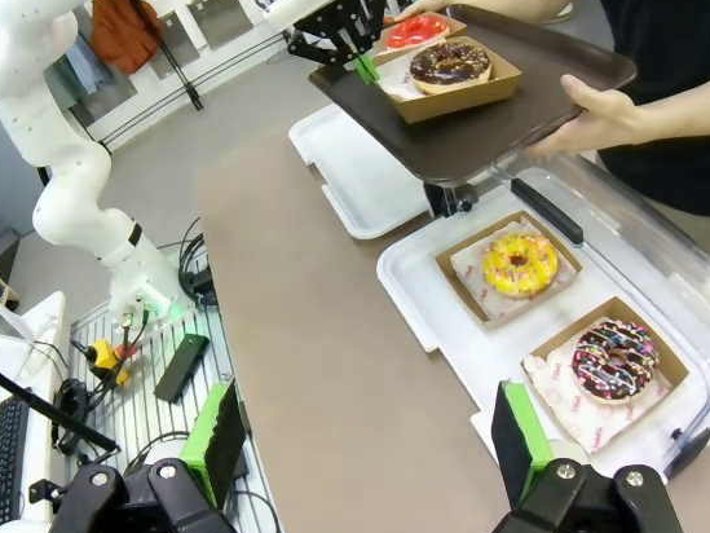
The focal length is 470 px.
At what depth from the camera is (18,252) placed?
3546mm

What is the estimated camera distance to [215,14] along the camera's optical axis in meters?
3.70

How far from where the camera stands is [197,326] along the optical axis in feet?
3.09

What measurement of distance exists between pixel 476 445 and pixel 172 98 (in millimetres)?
4454

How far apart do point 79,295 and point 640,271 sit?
2969 mm

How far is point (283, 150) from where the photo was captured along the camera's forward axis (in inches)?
39.39

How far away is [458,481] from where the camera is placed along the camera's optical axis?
44.2cm

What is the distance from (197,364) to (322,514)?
0.50 m

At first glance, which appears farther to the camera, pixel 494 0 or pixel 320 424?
pixel 494 0

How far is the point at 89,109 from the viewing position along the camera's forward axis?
374.8cm

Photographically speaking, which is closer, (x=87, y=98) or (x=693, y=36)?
(x=693, y=36)

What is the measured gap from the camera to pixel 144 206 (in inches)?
120.78

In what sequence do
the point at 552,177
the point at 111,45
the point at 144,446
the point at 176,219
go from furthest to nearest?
the point at 111,45, the point at 176,219, the point at 144,446, the point at 552,177

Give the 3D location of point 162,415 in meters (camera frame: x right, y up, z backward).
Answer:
(-0.369, -0.289, -0.818)

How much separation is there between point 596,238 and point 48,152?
0.89m

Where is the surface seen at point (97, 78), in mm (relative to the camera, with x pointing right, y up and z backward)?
(-2148, 1574, -3283)

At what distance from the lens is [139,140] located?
13.317 feet

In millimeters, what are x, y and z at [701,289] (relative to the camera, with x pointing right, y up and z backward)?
(411, -28, -448)

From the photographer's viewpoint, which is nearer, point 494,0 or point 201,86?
point 494,0

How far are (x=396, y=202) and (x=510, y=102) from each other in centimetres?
30.7

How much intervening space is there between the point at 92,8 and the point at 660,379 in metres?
4.18

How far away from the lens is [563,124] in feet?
1.39

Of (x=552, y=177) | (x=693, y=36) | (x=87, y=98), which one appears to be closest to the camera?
(x=693, y=36)
